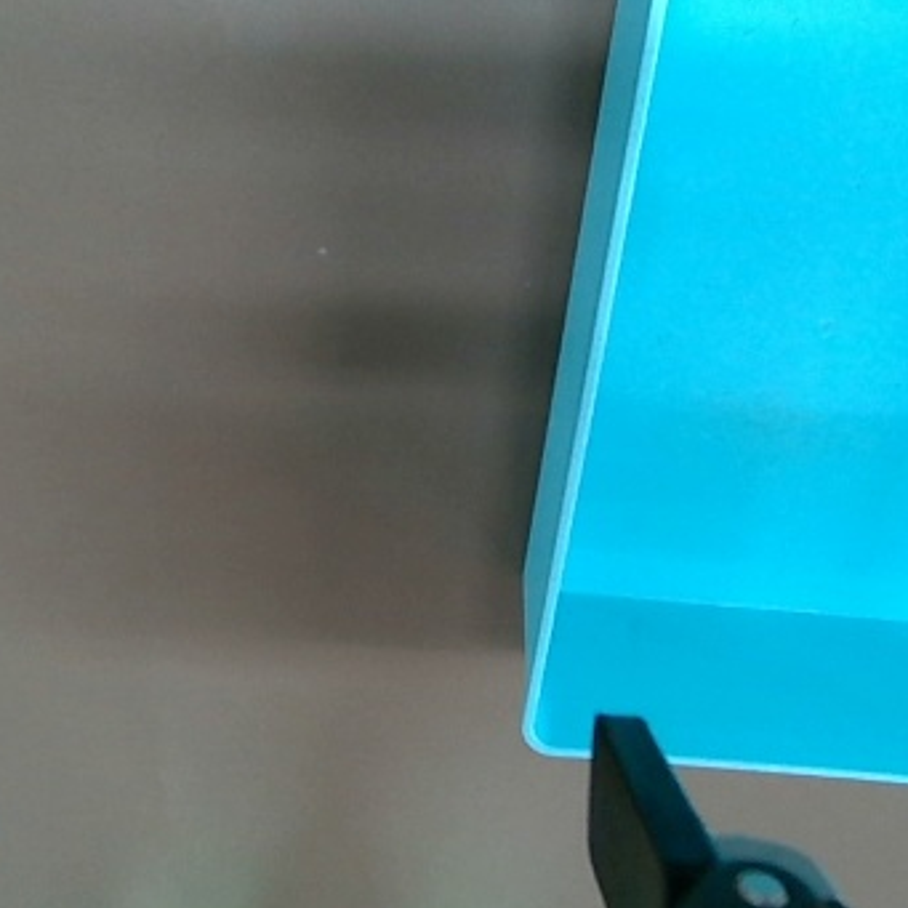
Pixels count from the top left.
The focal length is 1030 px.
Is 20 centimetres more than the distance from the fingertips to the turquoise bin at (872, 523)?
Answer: no
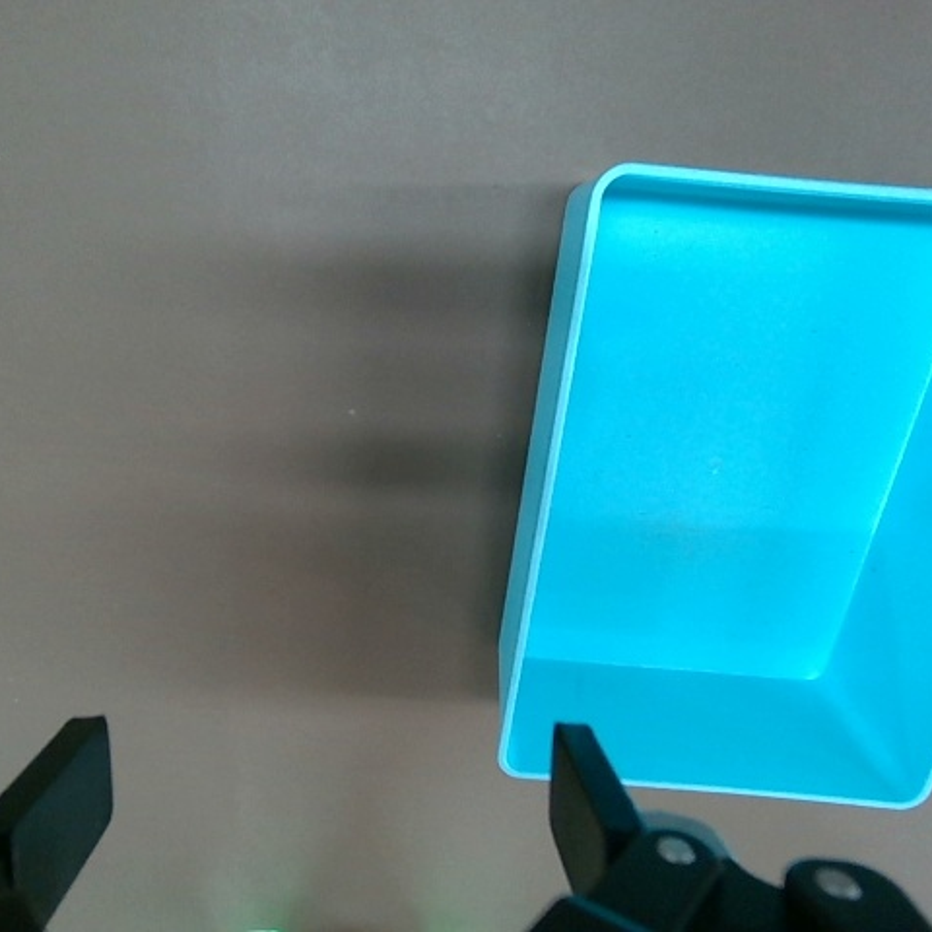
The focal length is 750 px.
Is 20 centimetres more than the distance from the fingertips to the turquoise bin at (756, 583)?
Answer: no
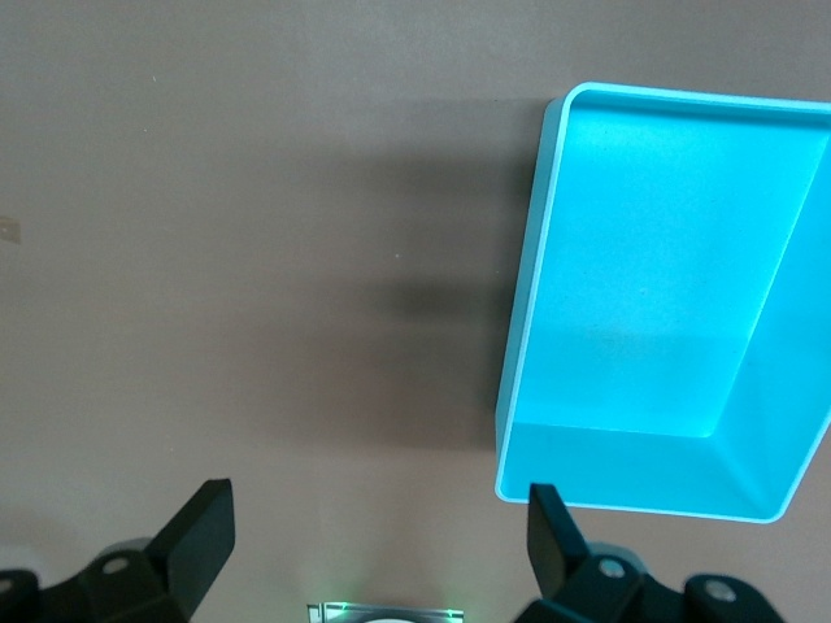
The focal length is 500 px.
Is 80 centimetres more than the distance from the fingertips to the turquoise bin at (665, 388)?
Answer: yes
